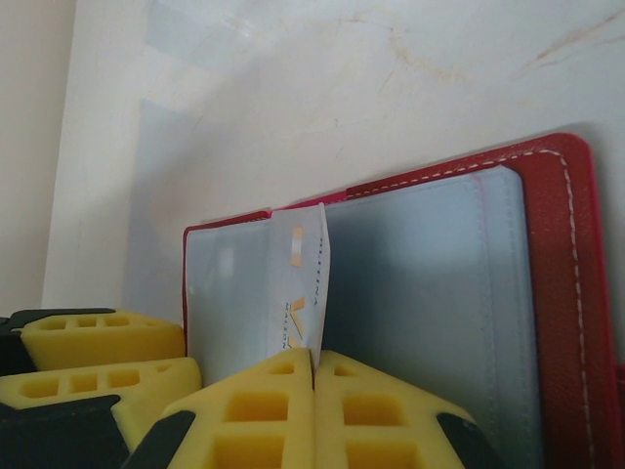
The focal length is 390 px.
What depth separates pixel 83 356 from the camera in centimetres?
15.7

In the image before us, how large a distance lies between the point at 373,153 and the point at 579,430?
0.078m

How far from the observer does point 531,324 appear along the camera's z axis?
7.4cm

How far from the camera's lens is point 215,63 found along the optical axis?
19.7 centimetres

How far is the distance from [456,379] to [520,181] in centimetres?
4.4

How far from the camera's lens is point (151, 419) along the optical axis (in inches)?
4.86

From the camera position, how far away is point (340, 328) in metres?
0.110

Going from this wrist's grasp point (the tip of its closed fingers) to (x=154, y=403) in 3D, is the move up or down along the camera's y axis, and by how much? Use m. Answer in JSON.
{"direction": "down", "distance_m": 0.022}

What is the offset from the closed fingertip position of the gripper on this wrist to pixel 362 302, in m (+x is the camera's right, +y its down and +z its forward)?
(0.013, -0.015, 0.011)

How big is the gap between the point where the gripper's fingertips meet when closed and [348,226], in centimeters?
4.2

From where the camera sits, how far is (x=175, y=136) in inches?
8.89

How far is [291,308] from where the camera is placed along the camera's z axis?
0.378 ft

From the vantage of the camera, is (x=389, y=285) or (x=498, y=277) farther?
(x=389, y=285)

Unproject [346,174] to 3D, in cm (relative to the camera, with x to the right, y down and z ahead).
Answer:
(1.1, -1.8, 11.8)

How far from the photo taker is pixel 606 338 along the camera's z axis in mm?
65

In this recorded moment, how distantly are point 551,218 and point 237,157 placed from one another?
5.03 inches

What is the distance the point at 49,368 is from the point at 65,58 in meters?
0.660

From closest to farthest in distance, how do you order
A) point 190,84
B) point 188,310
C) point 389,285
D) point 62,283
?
point 389,285, point 188,310, point 190,84, point 62,283

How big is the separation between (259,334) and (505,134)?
9.9 centimetres

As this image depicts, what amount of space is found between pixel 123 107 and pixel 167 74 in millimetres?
96

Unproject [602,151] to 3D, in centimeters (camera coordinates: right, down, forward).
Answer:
(5.4, -1.5, 7.0)

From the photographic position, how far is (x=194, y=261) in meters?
0.174

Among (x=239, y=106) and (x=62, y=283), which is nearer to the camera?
(x=239, y=106)

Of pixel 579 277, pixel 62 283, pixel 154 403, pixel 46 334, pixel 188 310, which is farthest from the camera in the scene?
pixel 62 283

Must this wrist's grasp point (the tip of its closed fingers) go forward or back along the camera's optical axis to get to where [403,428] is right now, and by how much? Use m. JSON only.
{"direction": "back", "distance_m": 0.034}

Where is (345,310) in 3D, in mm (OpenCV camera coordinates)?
(10, 22, 109)

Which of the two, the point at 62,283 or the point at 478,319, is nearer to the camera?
the point at 478,319
